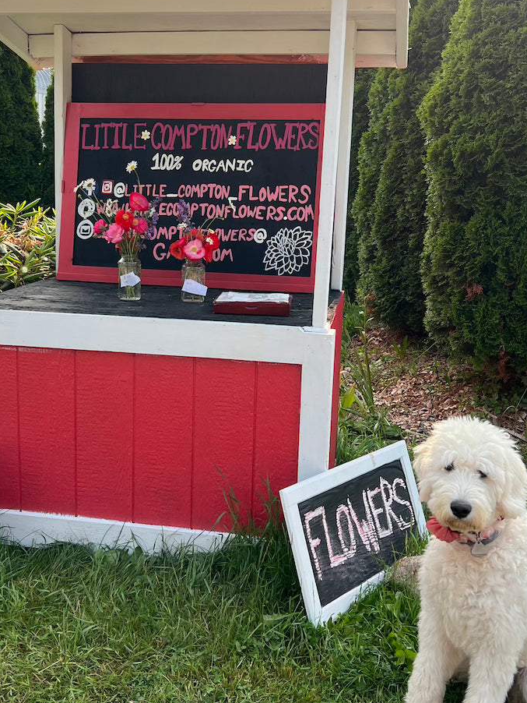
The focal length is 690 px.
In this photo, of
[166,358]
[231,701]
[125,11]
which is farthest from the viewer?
[125,11]

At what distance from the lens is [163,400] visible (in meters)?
2.73

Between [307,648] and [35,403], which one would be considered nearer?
[307,648]

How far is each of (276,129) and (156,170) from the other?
67 centimetres

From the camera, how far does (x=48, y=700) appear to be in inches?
84.4

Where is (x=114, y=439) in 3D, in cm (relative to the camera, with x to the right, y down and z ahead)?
(-60, 35, 280)

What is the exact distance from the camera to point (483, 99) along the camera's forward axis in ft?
13.1

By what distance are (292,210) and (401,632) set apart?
6.69ft

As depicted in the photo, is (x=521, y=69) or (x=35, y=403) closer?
(x=35, y=403)

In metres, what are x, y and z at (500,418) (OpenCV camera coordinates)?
(1.44, 0.40, 4.35)

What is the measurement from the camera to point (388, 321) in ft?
19.6

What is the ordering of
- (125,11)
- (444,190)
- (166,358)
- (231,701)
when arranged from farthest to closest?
(444,190)
(125,11)
(166,358)
(231,701)

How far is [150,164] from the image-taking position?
3624 millimetres

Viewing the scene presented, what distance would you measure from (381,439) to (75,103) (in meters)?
2.57

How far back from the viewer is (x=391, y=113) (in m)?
5.83

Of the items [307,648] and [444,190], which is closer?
[307,648]

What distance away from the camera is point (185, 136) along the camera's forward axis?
3603mm

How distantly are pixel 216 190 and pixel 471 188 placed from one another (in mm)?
1571

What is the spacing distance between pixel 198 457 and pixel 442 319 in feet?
7.31

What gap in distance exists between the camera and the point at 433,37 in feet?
18.3

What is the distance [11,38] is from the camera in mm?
3670

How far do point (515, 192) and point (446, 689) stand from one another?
269 centimetres

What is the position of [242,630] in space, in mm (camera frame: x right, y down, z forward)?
(-73, 929, 2403)
